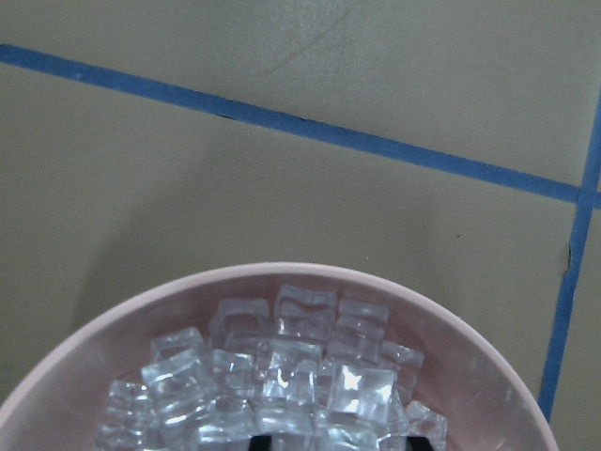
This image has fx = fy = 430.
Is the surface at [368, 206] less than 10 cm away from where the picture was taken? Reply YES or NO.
NO
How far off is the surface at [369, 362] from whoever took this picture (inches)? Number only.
7.0
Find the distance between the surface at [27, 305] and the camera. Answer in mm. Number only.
221
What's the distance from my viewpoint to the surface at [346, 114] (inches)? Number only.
9.4
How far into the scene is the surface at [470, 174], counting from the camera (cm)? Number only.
24.6
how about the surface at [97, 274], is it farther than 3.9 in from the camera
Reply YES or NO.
YES
